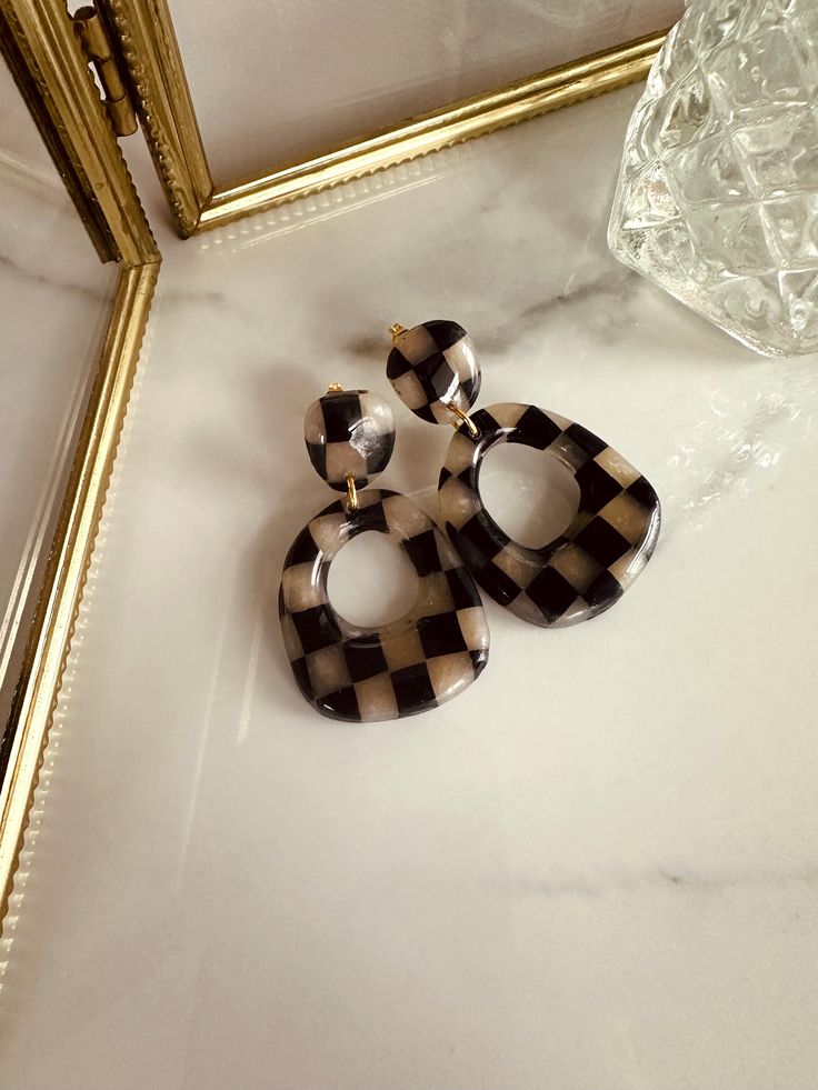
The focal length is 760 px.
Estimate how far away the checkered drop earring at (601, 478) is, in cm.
13.5
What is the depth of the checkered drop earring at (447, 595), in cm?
13.2
